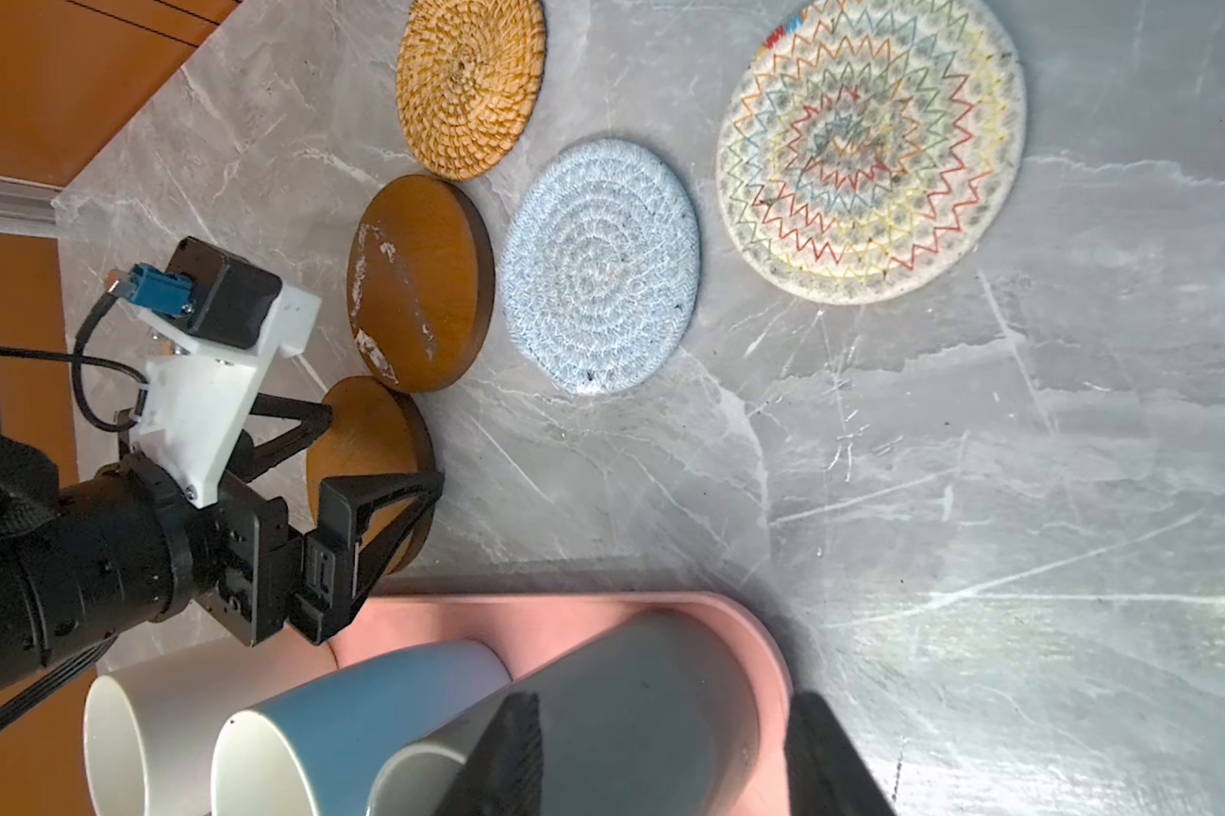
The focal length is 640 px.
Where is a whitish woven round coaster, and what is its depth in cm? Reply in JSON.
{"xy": [868, 155], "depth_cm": 21.8}
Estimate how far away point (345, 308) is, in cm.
39.1
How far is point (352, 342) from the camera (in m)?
0.387
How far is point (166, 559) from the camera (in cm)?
24.7
